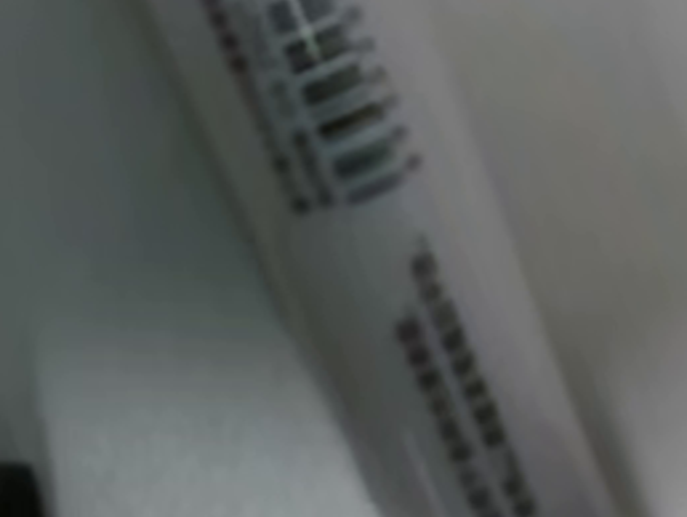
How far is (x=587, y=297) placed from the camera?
0.12m

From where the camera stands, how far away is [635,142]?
4.49 inches

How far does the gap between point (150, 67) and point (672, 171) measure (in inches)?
1.49

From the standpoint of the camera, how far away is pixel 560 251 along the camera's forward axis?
4.61 inches

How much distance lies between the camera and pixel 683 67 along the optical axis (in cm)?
11.2

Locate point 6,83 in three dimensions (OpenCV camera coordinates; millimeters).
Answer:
(-22, -12, 106)

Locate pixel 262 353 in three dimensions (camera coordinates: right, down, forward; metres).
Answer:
(-0.006, 0.007, 0.116)

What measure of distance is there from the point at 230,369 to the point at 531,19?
33 millimetres

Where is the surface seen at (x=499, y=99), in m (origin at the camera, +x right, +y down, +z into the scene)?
(0.011, -0.011, 0.112)

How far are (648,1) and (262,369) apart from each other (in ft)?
0.12

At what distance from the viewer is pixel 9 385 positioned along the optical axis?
11.3cm

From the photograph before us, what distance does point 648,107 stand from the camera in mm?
113

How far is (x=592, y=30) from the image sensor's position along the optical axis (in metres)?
0.11

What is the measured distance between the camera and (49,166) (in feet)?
0.35

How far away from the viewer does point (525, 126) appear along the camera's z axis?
11.3 centimetres
